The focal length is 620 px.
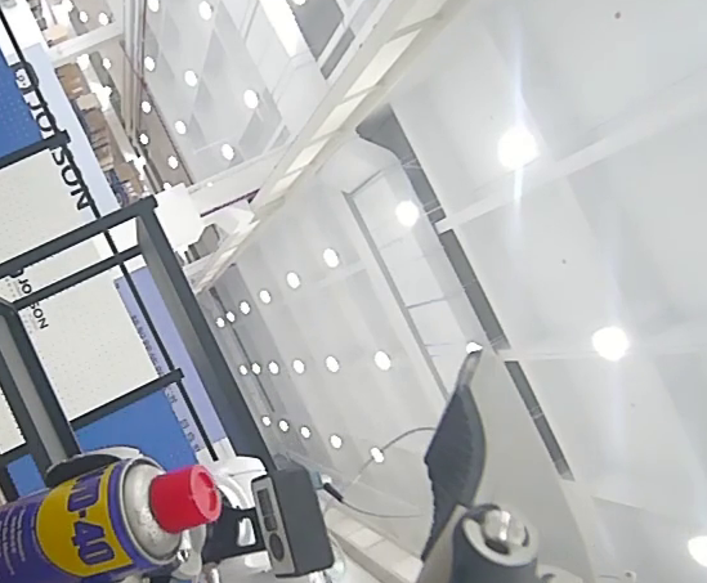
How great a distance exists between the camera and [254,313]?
692.9 centimetres

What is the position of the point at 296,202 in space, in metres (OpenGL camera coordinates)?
(-0.614, 0.978, -6.975)

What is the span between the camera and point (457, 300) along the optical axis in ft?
20.499

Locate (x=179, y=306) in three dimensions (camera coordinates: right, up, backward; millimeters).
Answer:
(-295, -25, -1050)

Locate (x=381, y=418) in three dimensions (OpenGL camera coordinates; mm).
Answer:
(307, -1394, -7039)

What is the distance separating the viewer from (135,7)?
221.21 inches

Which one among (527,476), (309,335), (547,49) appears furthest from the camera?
(309,335)

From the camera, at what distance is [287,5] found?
5611mm

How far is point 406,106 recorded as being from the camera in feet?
19.382

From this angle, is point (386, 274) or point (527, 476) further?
point (386, 274)

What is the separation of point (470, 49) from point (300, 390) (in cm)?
375.4

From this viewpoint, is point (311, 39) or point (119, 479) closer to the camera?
point (119, 479)

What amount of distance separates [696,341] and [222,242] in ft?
13.594

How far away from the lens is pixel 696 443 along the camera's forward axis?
536.4 cm

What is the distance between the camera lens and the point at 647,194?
4.867 metres

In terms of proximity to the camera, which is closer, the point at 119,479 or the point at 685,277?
the point at 119,479

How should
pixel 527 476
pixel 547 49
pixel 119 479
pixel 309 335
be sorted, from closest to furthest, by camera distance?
pixel 527 476
pixel 119 479
pixel 547 49
pixel 309 335

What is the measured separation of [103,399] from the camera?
3.014 metres

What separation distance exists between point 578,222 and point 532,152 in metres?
0.628

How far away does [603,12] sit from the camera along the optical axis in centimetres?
459.4

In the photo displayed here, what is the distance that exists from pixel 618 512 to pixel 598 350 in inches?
55.89

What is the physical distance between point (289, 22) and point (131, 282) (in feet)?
11.521

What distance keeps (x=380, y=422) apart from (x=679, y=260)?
328.6 centimetres
